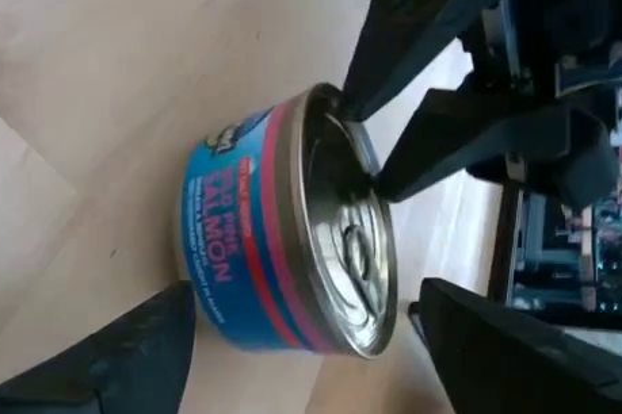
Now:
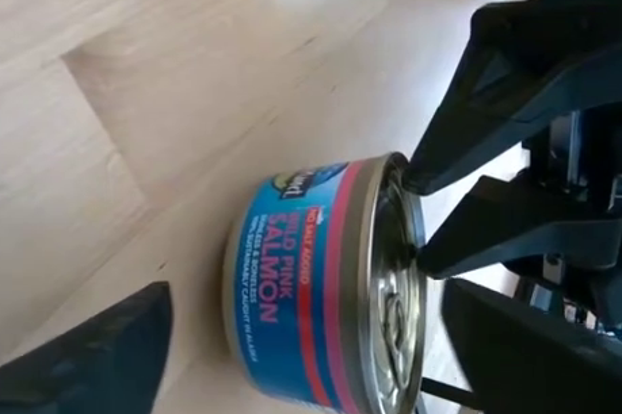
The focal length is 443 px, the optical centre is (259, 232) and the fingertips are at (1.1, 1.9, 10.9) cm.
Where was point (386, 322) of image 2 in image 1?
[348, 257]
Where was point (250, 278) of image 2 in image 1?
[197, 242]
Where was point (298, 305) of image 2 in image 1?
[247, 258]
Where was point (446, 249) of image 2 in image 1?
[399, 172]
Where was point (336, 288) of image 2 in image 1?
[277, 234]
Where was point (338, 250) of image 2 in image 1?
[272, 197]
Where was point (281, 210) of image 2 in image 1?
[215, 168]
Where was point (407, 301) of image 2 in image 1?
[370, 230]
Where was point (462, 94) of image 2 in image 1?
[383, 9]
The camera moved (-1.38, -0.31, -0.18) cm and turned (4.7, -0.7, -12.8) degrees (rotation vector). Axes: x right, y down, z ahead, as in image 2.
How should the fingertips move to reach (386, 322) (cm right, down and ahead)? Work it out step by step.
Match in image 1: (348, 257)
Lens distortion: small
Without the rotation = (348, 257) rotated by (-4.7, 0.7, 12.8) degrees = (343, 314)
Shift in x = 343 - 386 = -43 px
Pixels from centre = 343 - 259 = 84 px
Depth = (focal length · move right - pixels from centre · move ahead) / shift = (443 · (-1.38) - 84 · (-0.18)) / (-43) = (-611.34 - (-15.12)) / (-43) = -596.22 / (-43) = 13.9 cm
Right of the camera = (x - centre x) · depth / focal length = (386 - 259) · 13.9 / 443 = 4.0 cm
Down from the camera = (y - centre y) · depth / focal length = (322 - 232) · 13.9 / 443 = 2.8 cm
Offset = (right, down, depth) - fingertips = (4.0, 2.8, 13.9) - (1.1, 1.9, 10.9) = (2.9, 0.9, 3.0) cm
Would the fingertips close on that exact spot? no
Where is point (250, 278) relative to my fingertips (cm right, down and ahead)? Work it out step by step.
Match in image 1: (197, 242)
Lens distortion: small
Without the rotation = (197, 242) rotated by (-4.7, 0.7, 12.8) degrees = (198, 265)
Shift in x = 198 - 250 = -52 px
Pixels from centre = 198 - 259 = -61 px
Depth = (focal length · move right - pixels from centre · move ahead) / shift = (443 · (-1.38) - (-61) · (-0.18)) / (-52) = (-611.34 - 10.98) / (-52) = -622.32 / (-52) = 12.0 cm
Right of the camera = (x - centre x) · depth / focal length = (250 - 259) · 12.0 / 443 = -0.2 cm
Down from the camera = (y - centre y) · depth / focal length = (278 - 232) · 12.0 / 443 = 1.2 cm
Offset = (right, down, depth) - fingertips = (-0.2, 1.2, 12.0) - (1.1, 1.9, 10.9) = (-1.3, -0.7, 1.1) cm
Would the fingertips close on that exact spot? maybe
